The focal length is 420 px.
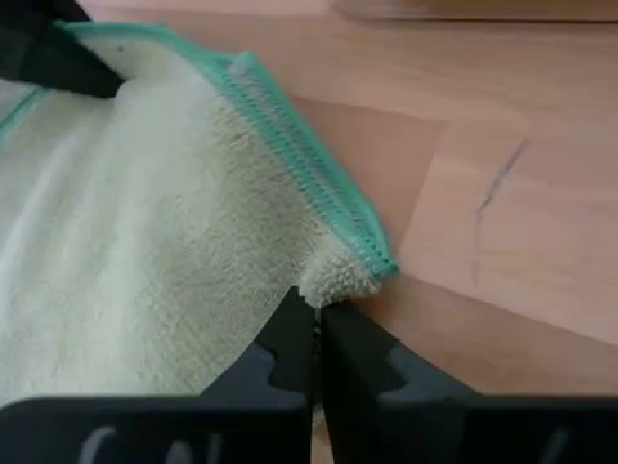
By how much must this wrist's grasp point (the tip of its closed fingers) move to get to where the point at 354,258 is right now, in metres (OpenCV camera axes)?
(0.009, -0.011, 0.002)

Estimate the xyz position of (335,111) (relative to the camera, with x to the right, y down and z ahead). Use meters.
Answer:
(0.008, -0.040, 0.138)

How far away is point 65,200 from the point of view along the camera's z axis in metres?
0.154

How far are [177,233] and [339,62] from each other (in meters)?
0.080

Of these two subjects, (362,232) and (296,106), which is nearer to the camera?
(362,232)

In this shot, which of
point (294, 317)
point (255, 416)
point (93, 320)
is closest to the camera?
point (255, 416)

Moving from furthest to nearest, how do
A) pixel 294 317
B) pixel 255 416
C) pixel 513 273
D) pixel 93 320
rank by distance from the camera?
1. pixel 93 320
2. pixel 513 273
3. pixel 294 317
4. pixel 255 416

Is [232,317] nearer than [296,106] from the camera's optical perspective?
Yes

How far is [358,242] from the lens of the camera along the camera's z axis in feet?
0.373

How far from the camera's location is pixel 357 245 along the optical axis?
0.113 metres

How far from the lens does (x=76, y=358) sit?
129mm

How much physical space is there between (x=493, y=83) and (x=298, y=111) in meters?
0.060

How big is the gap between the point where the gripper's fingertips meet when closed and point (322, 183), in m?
0.035

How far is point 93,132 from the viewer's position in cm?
16.3

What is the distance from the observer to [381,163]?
0.419 feet

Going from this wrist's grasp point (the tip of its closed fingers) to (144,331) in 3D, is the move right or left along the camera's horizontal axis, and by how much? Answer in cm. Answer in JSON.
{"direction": "left", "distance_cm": 5.2}

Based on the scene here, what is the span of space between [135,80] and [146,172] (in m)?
0.046

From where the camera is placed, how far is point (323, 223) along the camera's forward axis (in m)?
0.120

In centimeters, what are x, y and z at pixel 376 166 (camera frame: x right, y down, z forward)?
(2.0, -2.0, 12.8)

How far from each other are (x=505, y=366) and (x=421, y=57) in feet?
0.307

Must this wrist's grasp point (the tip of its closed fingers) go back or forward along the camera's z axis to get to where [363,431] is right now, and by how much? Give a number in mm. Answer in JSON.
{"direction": "back", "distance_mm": 43}

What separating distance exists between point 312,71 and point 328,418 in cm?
11.2

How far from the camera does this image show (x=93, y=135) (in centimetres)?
16.2

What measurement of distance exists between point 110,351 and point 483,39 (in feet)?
0.489

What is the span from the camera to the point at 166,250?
0.131 m

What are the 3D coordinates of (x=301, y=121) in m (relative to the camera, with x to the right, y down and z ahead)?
(-0.003, -0.035, 0.134)

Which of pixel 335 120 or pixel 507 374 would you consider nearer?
pixel 507 374
